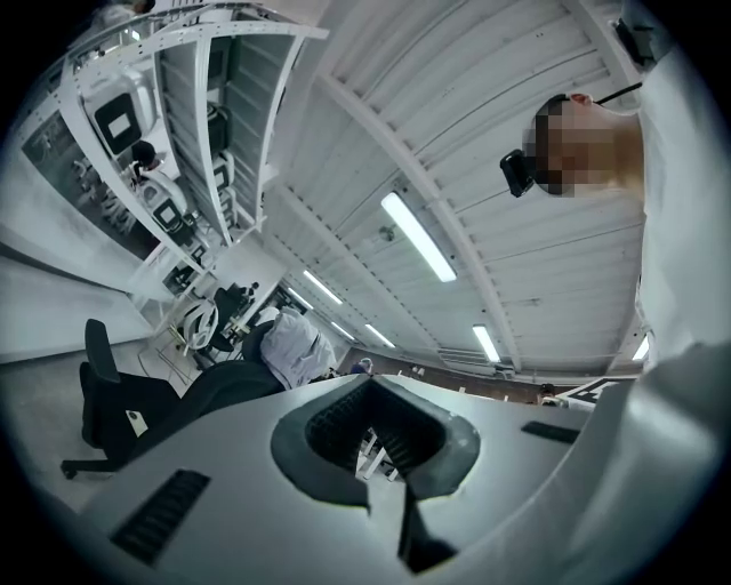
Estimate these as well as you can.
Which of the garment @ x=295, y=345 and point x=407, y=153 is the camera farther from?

point x=407, y=153

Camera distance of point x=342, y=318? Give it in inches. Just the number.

214.2

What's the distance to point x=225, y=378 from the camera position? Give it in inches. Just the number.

9.9

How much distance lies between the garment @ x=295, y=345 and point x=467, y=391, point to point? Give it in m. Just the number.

4.647

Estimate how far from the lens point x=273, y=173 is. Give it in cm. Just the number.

203.3

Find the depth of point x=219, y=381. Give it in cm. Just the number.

24.1

